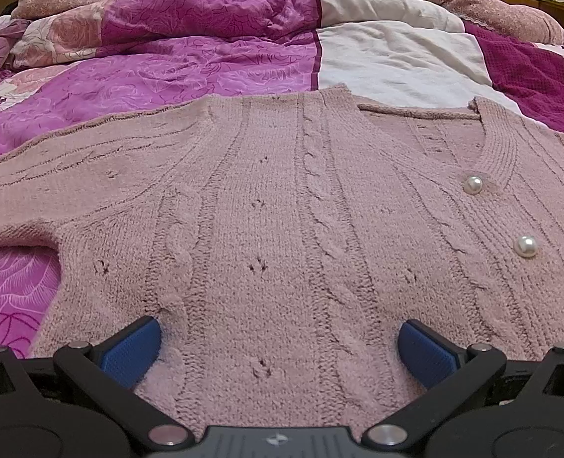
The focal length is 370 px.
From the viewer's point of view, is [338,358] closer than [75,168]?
Yes

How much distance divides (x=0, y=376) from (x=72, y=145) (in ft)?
0.739

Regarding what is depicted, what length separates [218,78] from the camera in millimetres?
413

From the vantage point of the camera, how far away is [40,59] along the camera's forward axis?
56.0 cm

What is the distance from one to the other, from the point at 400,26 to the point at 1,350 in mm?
668

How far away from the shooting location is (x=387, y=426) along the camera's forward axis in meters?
0.061

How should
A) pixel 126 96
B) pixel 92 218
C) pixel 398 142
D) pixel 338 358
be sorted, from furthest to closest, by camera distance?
1. pixel 126 96
2. pixel 398 142
3. pixel 92 218
4. pixel 338 358

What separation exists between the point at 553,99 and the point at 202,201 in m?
0.586

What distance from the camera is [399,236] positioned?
18.1 cm

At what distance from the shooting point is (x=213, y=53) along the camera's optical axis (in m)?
0.514

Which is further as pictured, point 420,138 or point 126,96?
point 126,96

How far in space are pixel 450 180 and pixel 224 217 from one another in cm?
15.2

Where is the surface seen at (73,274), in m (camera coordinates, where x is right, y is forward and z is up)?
(-0.091, 0.143, -0.019)

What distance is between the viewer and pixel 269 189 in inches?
8.48

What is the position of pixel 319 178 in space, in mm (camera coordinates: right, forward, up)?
(23, 228, 31)

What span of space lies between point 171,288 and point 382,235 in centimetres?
10.3

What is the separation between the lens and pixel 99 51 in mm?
566

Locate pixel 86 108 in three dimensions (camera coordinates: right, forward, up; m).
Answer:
(-0.201, 0.333, 0.126)

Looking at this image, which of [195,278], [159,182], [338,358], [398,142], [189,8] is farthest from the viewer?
[189,8]

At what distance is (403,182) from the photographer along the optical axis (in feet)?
0.754

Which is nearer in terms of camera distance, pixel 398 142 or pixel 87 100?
pixel 398 142

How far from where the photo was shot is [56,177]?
21.6 centimetres

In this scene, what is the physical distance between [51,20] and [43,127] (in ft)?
1.553
